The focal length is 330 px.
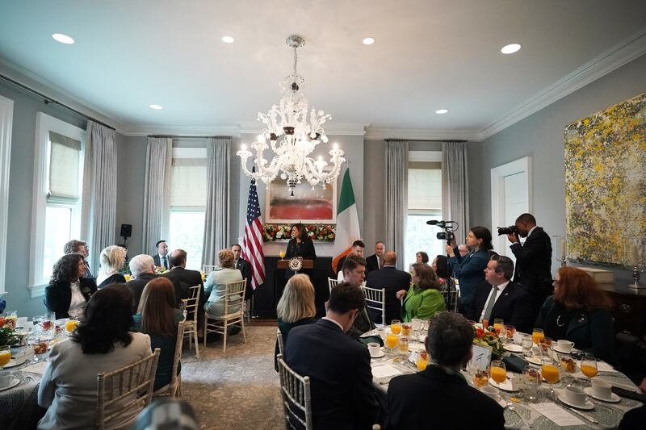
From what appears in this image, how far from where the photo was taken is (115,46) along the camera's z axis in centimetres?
372

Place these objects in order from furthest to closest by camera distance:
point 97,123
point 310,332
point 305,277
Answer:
1. point 97,123
2. point 305,277
3. point 310,332

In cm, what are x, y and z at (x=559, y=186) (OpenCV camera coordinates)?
(332, -40, 461)

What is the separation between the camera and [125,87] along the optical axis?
487 centimetres

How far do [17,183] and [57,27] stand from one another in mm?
2312

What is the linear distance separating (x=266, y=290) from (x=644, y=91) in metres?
5.91

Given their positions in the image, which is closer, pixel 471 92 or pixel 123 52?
pixel 123 52

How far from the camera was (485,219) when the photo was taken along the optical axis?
21.7 feet

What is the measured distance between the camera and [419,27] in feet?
10.8

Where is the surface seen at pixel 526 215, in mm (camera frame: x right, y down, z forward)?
(2417, 0, 3906)

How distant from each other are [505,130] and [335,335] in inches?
230

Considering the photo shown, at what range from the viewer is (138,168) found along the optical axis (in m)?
6.85

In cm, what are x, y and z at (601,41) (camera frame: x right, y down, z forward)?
(298, -186, 351)

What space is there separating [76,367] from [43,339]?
1.18 metres

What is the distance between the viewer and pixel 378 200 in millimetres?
6781

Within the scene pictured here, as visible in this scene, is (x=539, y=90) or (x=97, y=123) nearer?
(x=539, y=90)

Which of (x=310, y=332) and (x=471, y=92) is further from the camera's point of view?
(x=471, y=92)

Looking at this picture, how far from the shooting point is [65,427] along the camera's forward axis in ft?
5.60

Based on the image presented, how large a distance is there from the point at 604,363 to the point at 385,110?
4.53 meters

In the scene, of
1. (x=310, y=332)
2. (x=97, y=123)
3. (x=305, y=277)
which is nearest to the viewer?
(x=310, y=332)

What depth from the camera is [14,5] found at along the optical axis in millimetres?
3043

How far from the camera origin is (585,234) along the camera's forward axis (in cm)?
401

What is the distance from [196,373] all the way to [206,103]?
412cm
